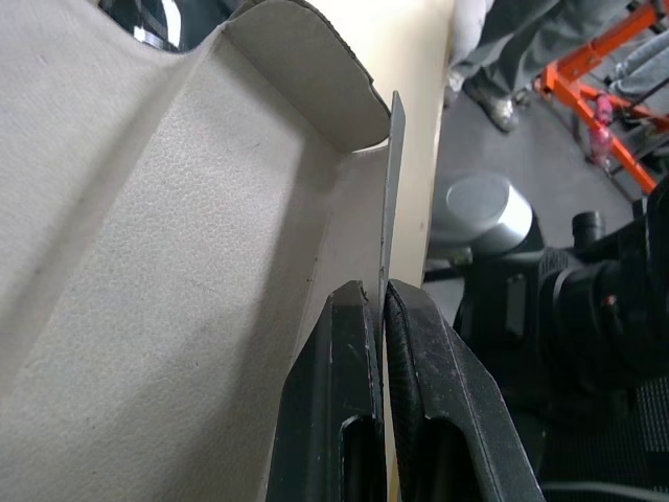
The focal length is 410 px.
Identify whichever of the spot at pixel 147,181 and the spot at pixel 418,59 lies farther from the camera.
It's the spot at pixel 418,59.

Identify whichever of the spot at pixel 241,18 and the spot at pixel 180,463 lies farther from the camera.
It's the spot at pixel 241,18.

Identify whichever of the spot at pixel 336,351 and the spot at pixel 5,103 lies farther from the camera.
It's the spot at pixel 5,103.

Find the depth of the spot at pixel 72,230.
Around 10.7 centimeters.

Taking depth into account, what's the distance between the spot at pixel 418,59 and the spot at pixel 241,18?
They're about 13.5 centimeters apart.

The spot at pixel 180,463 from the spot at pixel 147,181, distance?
It comes to 7.8 centimeters.

